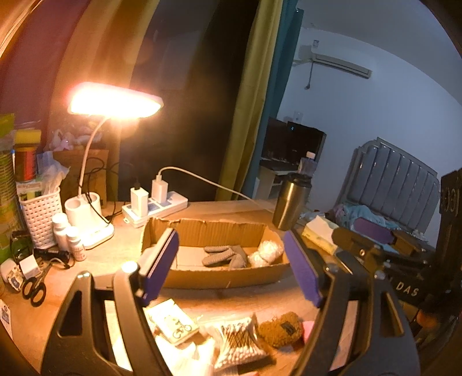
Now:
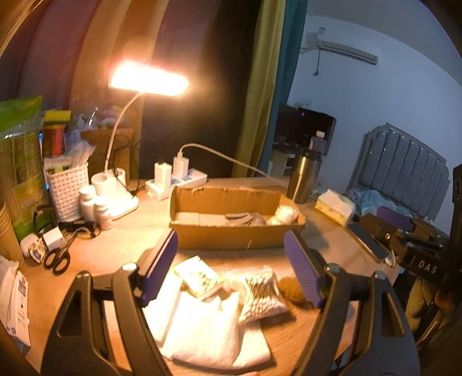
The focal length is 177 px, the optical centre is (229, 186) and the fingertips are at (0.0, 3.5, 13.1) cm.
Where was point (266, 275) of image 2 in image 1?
[244, 321]
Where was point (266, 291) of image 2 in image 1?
[244, 339]
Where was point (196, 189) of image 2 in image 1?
[173, 222]
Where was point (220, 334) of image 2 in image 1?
out of view
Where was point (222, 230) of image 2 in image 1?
[198, 274]
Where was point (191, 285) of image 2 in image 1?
[164, 331]
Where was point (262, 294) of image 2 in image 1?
[239, 343]
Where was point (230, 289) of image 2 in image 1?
[207, 334]
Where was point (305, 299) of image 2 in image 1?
[285, 344]
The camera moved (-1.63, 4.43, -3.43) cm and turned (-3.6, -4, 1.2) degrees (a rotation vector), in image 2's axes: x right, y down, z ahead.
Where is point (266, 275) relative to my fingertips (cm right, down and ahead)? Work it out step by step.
Same point in image 1: (244, 321)
Lens distortion: too large to triangulate
Depth by eye ≈ 24.6 cm
Right of the camera ≈ 5.6 cm
Down from the camera ≈ 13.7 cm
From the fingertips = (right, down, depth) - fingertips = (5.6, 13.7, 24.6) - (0.0, 3.5, 13.1) = (5.6, 10.2, 11.5) cm
Would the fingertips close on that exact spot? no
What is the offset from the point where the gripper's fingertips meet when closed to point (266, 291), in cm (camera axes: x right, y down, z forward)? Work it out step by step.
Same point in image 1: (244, 339)
Lens distortion: too large to triangulate
Depth by eye ≈ 21.4 cm
Right of the camera ≈ 5.2 cm
Down from the camera ≈ 14.7 cm
From the fingertips = (right, down, depth) - fingertips = (5.2, 14.7, 21.4) - (0.0, 3.5, 13.1) = (5.2, 11.2, 8.3) cm
Would the fingertips close on that exact spot? no
